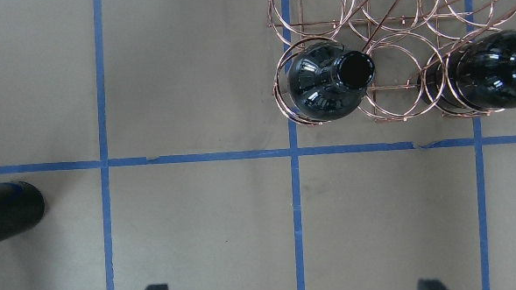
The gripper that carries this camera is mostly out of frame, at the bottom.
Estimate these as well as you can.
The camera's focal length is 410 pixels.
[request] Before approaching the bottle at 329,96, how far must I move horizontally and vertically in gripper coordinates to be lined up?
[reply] right: 4.6 cm; up: 7.4 cm
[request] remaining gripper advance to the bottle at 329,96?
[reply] 19.0 cm
